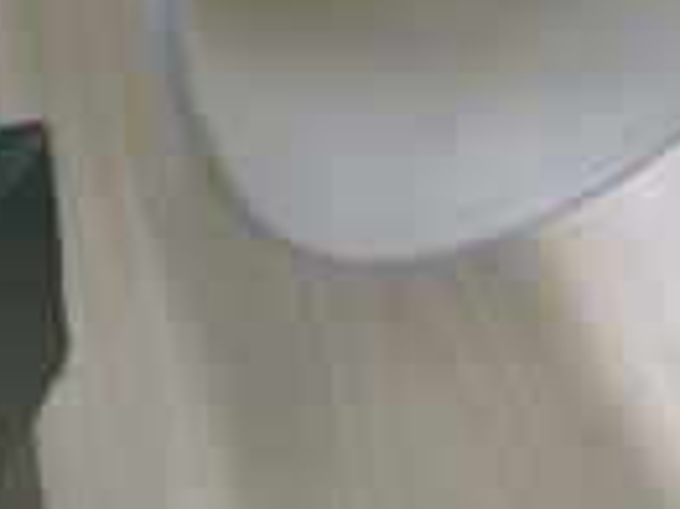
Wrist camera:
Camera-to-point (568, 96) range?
11.6 centimetres

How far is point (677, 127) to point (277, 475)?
11.2 centimetres

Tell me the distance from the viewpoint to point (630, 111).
11.3 centimetres

